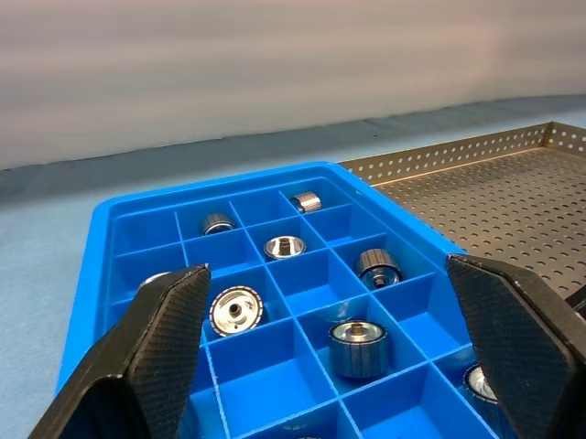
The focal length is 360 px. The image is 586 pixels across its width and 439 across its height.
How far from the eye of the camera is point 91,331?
18.0cm

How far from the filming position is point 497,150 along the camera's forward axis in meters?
0.517

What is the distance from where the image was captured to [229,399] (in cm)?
20.2

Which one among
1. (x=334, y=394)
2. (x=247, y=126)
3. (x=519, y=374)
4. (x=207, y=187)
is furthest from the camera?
(x=247, y=126)

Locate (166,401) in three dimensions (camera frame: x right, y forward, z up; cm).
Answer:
(-2.5, 7.2, -3.5)

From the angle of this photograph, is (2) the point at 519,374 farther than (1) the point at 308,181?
No

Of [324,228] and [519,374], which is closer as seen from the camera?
[519,374]

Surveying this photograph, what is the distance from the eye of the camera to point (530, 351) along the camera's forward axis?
0.224 ft

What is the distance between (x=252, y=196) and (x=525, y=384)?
0.962ft

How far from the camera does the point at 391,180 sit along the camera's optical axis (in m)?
0.464

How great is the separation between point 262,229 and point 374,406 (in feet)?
0.543

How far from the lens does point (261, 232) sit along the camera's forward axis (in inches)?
11.92

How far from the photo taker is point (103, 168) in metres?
0.535

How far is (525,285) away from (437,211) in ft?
1.095

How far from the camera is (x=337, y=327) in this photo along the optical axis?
0.215 m

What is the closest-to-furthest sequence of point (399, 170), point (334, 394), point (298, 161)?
point (334, 394) → point (399, 170) → point (298, 161)

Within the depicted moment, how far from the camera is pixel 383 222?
28.8 centimetres

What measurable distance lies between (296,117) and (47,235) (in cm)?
44.4

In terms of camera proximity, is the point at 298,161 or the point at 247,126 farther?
the point at 247,126

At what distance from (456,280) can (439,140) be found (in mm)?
559

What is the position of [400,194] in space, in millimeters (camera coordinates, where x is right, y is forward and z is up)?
(130, 432, 36)

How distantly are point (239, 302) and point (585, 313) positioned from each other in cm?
24.5

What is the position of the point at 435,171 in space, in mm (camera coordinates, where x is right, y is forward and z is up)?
(193, 485, 71)
